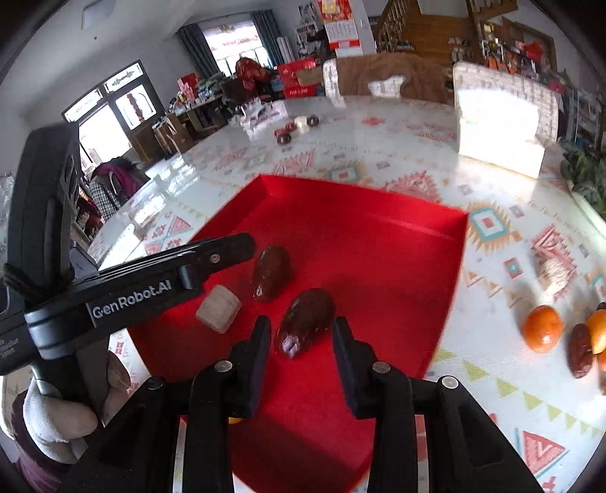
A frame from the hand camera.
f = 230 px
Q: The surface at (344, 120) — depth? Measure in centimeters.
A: I'd say 41.7 cm.
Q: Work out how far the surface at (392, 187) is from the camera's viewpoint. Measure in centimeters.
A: Its depth is about 23.9 cm.
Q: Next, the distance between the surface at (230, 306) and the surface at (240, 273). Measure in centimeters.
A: Roughly 4.9 cm in a straight line.
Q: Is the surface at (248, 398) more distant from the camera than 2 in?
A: yes
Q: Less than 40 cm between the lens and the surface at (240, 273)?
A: yes
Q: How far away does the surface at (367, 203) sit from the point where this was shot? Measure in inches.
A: It's roughly 8.1 in from the lens.
